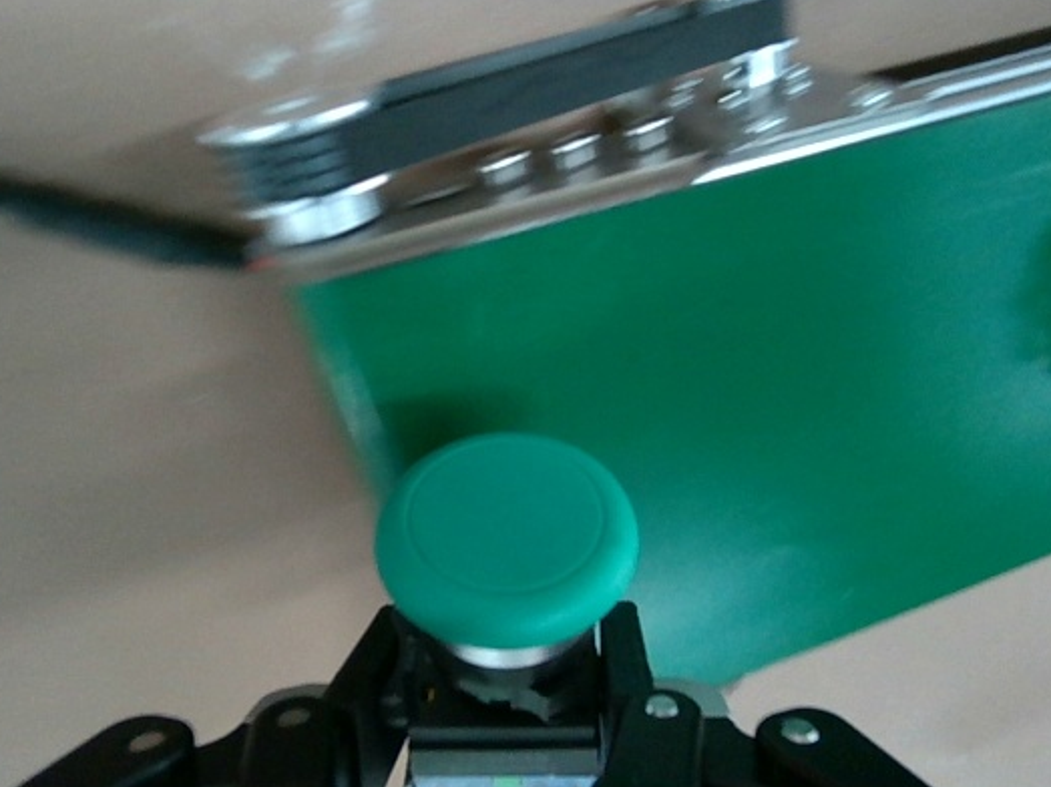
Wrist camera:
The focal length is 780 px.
Input: is the green button @ (505, 545) over 0.02 meters wide
True or false?
Output: true
